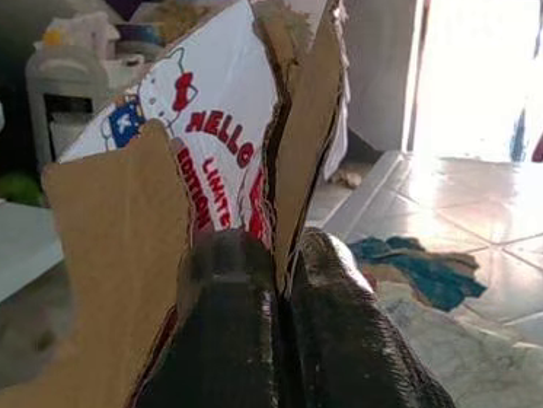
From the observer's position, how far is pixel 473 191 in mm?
764

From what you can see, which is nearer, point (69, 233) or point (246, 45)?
point (246, 45)

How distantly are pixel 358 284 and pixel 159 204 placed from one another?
8.3 centimetres

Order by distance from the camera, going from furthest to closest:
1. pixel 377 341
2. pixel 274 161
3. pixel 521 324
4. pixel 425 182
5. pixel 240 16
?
pixel 425 182
pixel 521 324
pixel 240 16
pixel 274 161
pixel 377 341

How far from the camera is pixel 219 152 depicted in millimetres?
143

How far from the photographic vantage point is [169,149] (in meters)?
0.152

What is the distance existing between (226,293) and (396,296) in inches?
13.17

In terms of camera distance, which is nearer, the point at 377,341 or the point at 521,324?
the point at 377,341

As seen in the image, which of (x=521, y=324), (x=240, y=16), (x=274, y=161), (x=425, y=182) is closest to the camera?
(x=274, y=161)

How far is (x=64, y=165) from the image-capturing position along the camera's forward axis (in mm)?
186

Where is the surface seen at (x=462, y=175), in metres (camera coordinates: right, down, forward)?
(0.259, -0.039, 0.828)

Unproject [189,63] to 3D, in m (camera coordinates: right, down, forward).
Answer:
(-0.022, -0.038, 0.159)

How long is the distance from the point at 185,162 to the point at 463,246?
1.587 feet

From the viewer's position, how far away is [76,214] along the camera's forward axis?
0.176 meters

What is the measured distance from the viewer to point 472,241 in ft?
1.977

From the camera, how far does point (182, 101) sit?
0.516 feet

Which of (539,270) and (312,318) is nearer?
(312,318)

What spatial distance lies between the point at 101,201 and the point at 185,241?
0.133 ft

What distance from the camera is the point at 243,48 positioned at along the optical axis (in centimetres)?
14.6

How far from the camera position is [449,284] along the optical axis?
1.438ft

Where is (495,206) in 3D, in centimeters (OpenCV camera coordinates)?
(26.2, 0.3, 71.2)

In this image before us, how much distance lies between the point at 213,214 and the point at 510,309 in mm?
393

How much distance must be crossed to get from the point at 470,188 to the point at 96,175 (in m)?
0.671
